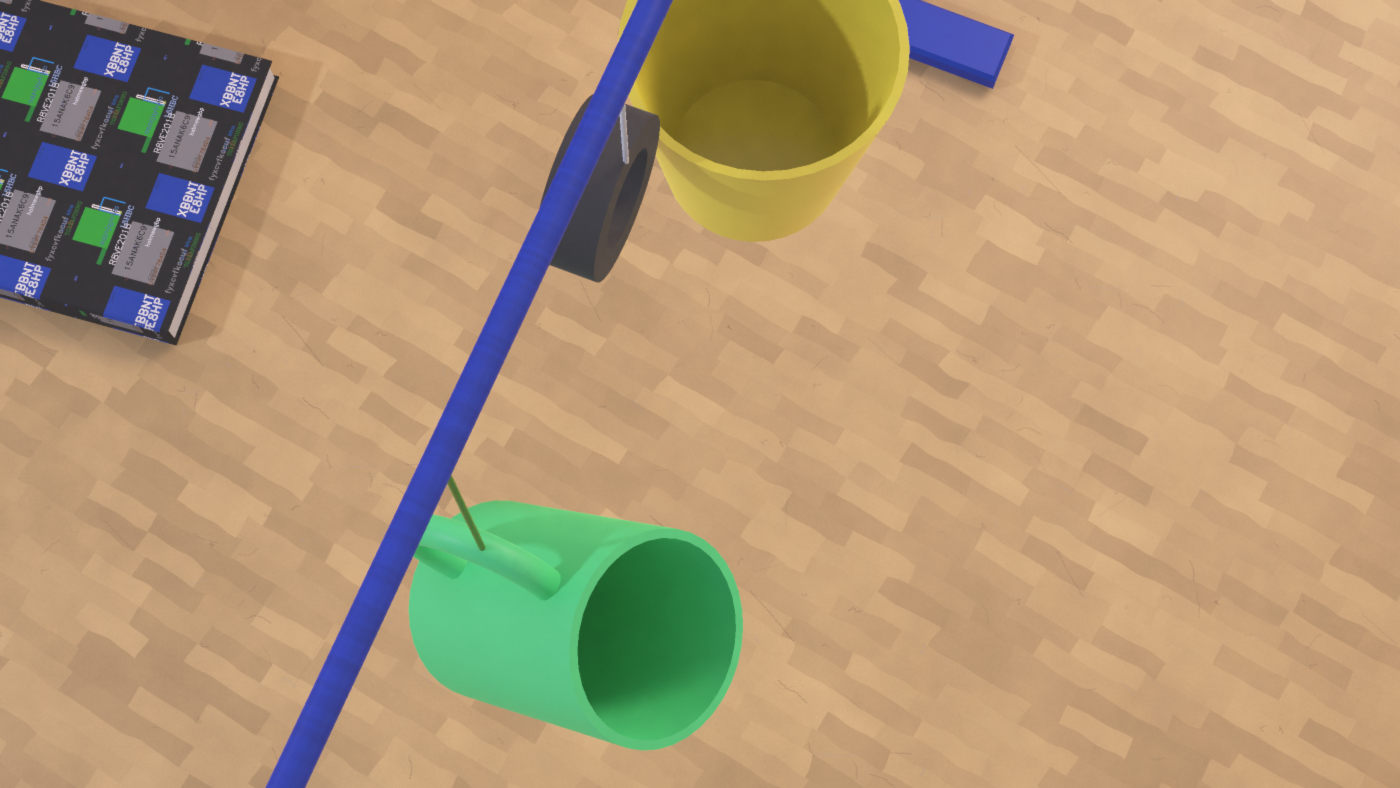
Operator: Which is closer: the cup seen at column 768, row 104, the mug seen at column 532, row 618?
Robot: the mug
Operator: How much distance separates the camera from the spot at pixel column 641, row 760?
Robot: 34.5 inches
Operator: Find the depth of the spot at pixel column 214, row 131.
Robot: 37.4 inches
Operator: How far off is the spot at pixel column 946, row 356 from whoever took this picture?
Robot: 36.9 inches
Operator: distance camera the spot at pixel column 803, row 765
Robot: 34.5 inches
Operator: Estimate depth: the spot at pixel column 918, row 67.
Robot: 38.8 inches
